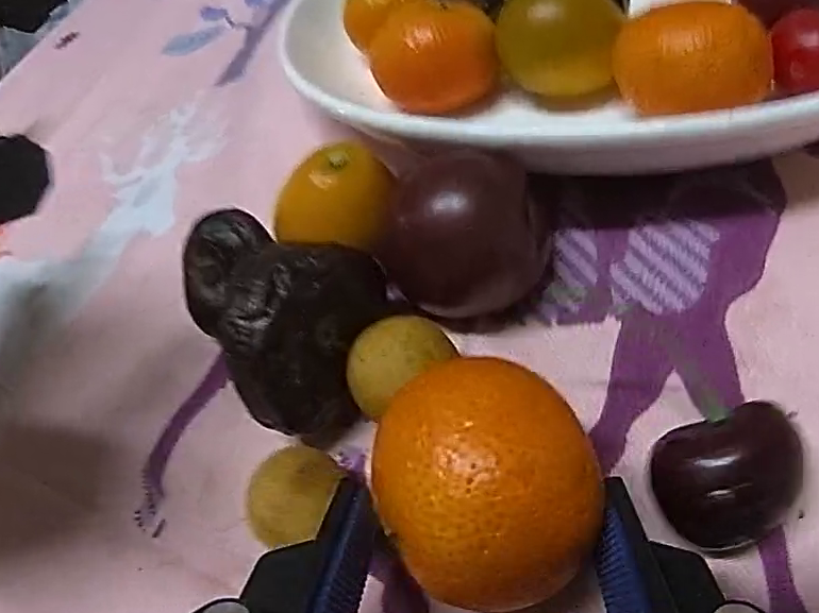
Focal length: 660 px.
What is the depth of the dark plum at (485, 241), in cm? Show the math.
Real size: about 4.0 cm
Edges: (388, 210), (550, 263)
Apparent size = sqrt((550 - 388)^2 + (263 - 210)^2) = 170 px
Depth = focal length * real size / apparent size = 660 * 4.0 / 170 = 15.5 cm
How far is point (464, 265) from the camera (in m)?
0.14
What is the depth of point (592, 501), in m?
0.10
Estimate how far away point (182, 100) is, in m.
0.29
